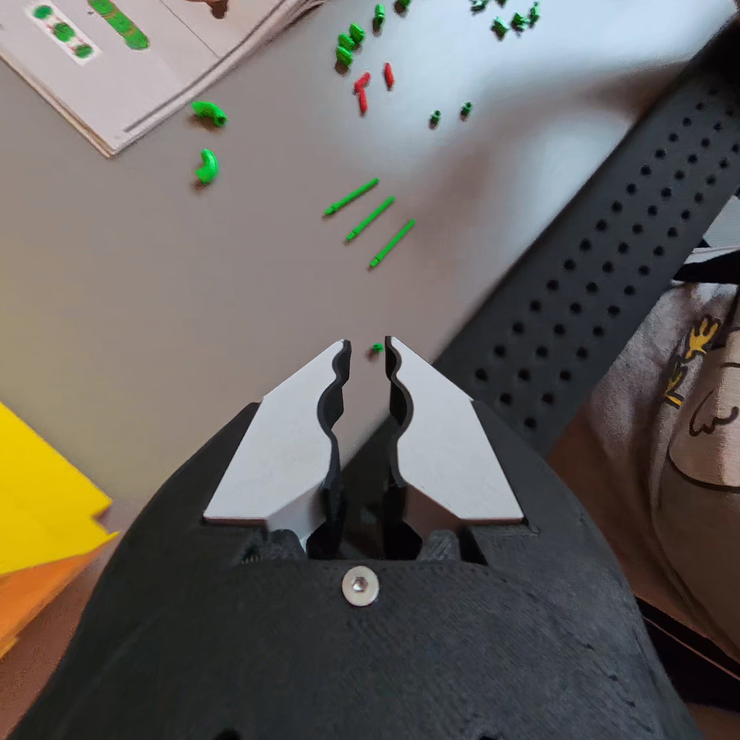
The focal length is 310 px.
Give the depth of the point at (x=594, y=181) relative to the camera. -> Approximately 24.2 centimetres.
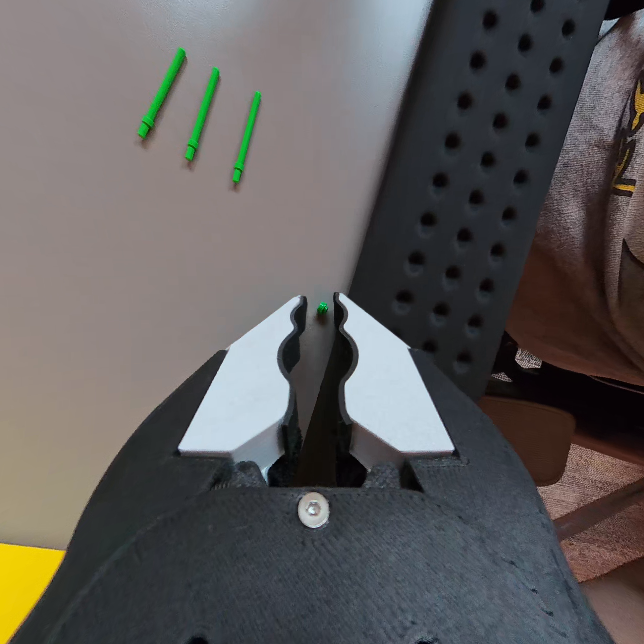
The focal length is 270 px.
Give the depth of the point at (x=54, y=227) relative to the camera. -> Approximately 13.2 centimetres.
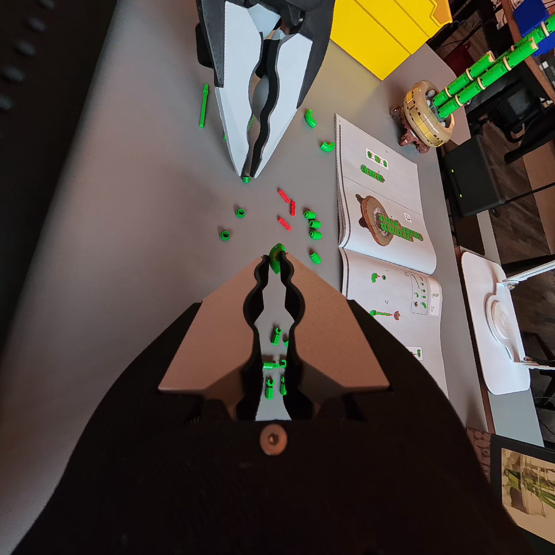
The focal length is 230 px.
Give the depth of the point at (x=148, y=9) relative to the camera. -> Approximately 21.2 centimetres.
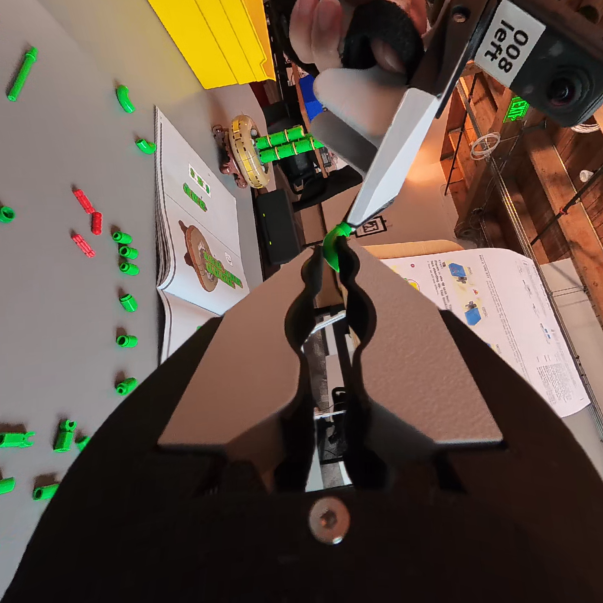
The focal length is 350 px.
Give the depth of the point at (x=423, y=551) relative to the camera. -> Approximately 4.8 centimetres.
